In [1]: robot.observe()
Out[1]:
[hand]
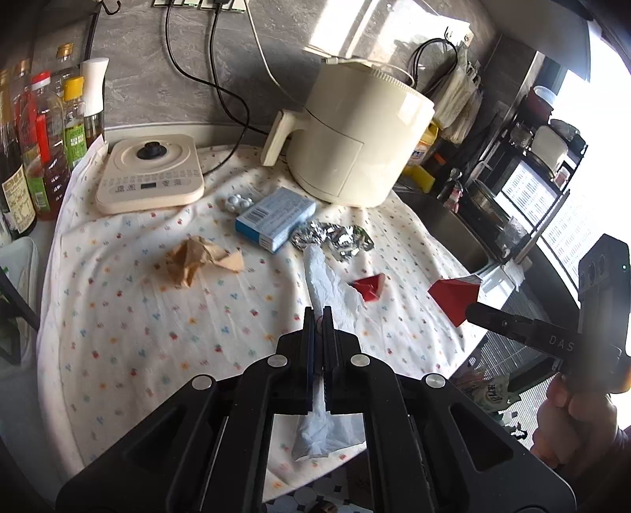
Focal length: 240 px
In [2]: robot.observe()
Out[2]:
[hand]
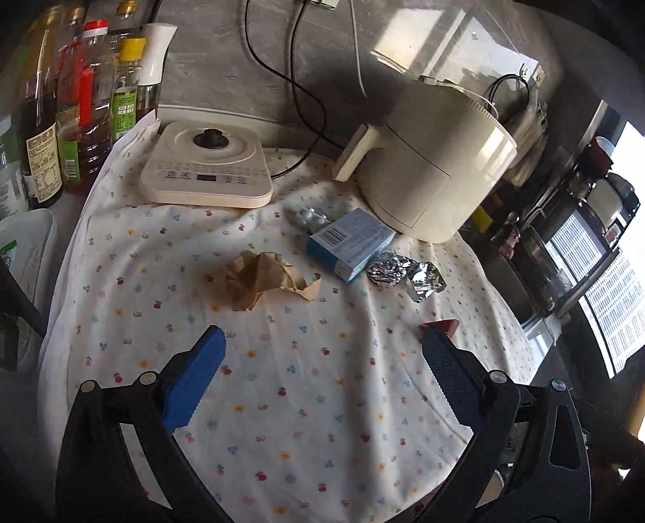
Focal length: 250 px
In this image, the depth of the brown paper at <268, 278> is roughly 18.1cm.
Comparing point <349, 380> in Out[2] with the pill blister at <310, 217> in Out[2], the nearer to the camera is point <349, 380> in Out[2].
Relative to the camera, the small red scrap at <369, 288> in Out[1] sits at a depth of 31.2cm.
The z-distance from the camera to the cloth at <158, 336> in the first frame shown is 18.5cm.
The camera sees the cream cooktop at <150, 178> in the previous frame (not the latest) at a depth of 28.6cm.
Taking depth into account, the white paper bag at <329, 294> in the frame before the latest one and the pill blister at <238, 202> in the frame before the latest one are 23.9cm apart.
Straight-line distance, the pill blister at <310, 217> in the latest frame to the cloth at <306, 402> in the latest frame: 20.9cm.
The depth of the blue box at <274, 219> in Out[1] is 31.1cm.
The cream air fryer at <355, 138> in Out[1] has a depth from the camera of 34.6cm.
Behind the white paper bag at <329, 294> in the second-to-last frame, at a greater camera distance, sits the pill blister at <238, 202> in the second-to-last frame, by 18.6cm.
